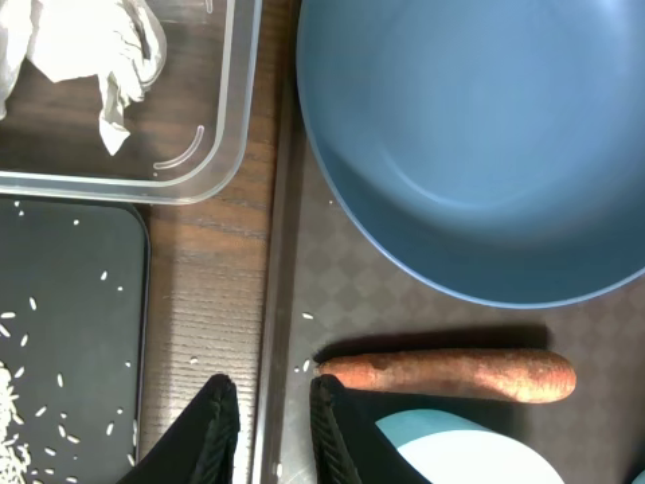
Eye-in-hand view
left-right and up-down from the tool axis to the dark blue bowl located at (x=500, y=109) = 12.0 cm right, then 3.5 cm up
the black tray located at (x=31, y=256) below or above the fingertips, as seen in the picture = above
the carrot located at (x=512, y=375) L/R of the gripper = right
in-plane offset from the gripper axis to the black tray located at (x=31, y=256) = 11.4 cm left, then 2.6 cm down
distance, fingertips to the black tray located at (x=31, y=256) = 16.4 cm
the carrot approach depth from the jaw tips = 9.1 cm
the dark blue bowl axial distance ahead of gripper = 16.2 cm
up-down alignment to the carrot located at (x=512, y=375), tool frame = 7.9 cm down
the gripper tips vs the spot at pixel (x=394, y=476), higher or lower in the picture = higher
